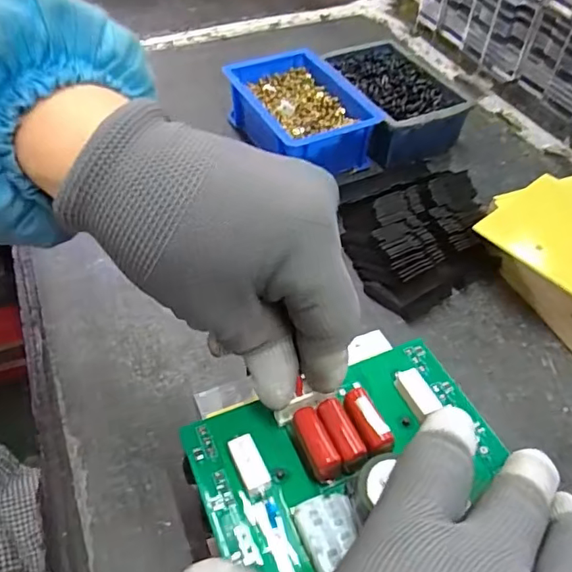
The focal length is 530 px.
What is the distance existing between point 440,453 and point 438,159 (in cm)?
41.0

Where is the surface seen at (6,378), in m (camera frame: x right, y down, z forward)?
(-0.617, 0.205, 1.153)

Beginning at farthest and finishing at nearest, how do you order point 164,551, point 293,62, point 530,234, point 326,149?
point 293,62 → point 326,149 → point 530,234 → point 164,551

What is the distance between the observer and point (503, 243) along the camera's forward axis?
0.38m

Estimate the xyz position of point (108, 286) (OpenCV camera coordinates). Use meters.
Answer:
(-0.133, 0.001, 0.395)

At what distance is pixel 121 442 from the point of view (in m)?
0.32

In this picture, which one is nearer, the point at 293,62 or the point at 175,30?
the point at 293,62

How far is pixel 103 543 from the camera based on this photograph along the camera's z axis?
0.921 ft

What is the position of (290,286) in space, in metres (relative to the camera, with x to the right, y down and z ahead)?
(0.002, 0.000, 0.176)

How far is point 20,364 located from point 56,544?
3.233 feet

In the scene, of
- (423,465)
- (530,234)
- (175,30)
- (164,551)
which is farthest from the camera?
(175,30)

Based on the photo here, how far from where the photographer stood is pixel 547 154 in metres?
0.54

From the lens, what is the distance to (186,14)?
68.9 cm

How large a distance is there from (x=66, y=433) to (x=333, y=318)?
8.50 inches

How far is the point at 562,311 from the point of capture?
0.38 metres

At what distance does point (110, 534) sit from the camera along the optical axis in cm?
28.4

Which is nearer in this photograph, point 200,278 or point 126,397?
point 200,278

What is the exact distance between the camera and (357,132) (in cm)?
46.1

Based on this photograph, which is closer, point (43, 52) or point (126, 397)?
point (43, 52)

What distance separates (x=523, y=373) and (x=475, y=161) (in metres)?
0.25

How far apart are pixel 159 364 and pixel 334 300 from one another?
0.21m

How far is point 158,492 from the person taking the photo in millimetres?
301

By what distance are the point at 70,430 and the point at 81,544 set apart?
6.8cm
